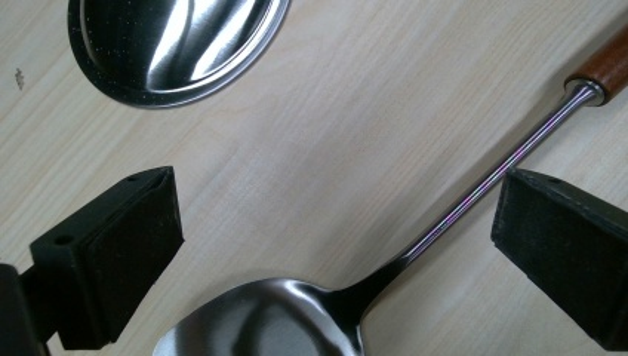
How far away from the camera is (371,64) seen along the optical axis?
16.0cm

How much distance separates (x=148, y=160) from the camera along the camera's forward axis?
177mm

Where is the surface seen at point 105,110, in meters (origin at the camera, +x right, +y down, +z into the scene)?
(-0.122, -0.040, 0.188)

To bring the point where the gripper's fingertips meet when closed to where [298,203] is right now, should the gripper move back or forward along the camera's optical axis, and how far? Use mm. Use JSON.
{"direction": "forward", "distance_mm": 45}

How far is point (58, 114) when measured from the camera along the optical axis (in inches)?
7.64

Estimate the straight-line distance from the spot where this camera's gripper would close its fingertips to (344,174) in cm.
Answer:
4.3

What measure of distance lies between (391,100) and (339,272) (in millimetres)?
85

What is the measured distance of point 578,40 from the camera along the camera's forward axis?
14.2 cm

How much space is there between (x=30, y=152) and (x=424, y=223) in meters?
0.23

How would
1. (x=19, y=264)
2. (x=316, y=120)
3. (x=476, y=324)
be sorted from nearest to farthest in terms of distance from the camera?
(x=476, y=324)
(x=316, y=120)
(x=19, y=264)

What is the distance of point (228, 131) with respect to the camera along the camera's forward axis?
0.557 feet

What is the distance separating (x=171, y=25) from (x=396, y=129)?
13.6 cm

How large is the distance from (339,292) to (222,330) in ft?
0.19

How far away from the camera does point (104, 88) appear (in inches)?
7.38

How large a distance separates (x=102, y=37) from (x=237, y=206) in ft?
0.43

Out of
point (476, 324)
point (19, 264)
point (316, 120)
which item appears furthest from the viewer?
point (19, 264)

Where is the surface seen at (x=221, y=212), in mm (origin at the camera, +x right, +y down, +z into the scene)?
(-47, 18, 164)

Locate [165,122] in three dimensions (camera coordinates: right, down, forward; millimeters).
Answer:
(-83, -31, 178)

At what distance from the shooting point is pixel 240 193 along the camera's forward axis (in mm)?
163

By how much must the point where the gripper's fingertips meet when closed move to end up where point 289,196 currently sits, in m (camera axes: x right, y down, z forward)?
(-0.022, 0.007, 0.046)

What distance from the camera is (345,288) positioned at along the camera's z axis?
145 millimetres

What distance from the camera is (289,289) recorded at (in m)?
0.15

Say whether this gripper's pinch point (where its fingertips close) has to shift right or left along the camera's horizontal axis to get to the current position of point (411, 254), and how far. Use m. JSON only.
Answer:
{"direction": "right", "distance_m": 0.032}

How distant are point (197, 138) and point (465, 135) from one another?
134 millimetres

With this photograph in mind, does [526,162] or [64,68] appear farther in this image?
[64,68]

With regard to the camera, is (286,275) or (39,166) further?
(39,166)

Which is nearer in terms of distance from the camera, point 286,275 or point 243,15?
point 286,275
